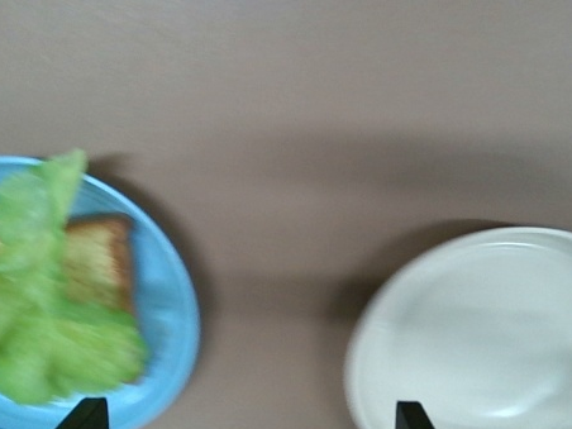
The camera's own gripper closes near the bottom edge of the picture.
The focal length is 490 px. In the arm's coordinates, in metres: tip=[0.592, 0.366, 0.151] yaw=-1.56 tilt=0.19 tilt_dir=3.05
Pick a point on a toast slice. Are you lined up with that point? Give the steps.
Toast slice: at (99, 271)
Where the gripper would land: (274, 257)
Gap right in the picture ≈ -0.102 m
Gap up in the picture ≈ 0.001 m
Picture right, in the arm's axes = (cos(yaw), sin(yaw)) = (cos(-1.56), sin(-1.56)) = (0.011, -1.000)
Picture up, in the arm's axes = (-sin(yaw), cos(yaw)) = (1.000, 0.011)
Move = gap right × picture right + gap up × picture up = -0.102 × (0.011, -1.000) + 0.001 × (1.000, 0.011) = (0.000, 0.102) m
Target = tip + move = (0.592, 0.366) + (0.000, 0.102) = (0.592, 0.468) m
Length of the move = √(0.000² + 0.102²) = 0.102 m
Lined up (within 0.02 m)? 0.102 ≥ 0.02, so no
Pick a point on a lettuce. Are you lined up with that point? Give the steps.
Lettuce: at (46, 347)
Where the gripper would land: (274, 257)
Gap right in the picture ≈ -0.137 m
Gap up in the picture ≈ -0.046 m
Picture right, in the arm's axes = (cos(yaw), sin(yaw)) = (cos(-1.56), sin(-1.56)) = (0.011, -1.000)
Picture up, in the arm's axes = (-sin(yaw), cos(yaw)) = (1.000, 0.011)
Move = gap right × picture right + gap up × picture up = -0.137 × (0.011, -1.000) + (-0.046) × (1.000, 0.011) = (-0.048, 0.136) m
Target = tip + move = (0.592, 0.366) + (-0.048, 0.136) = (0.544, 0.502) m
Length of the move = √((-0.048)² + 0.136²) = 0.144 m
Lined up (within 0.02 m)? 0.144 ≥ 0.02, so no
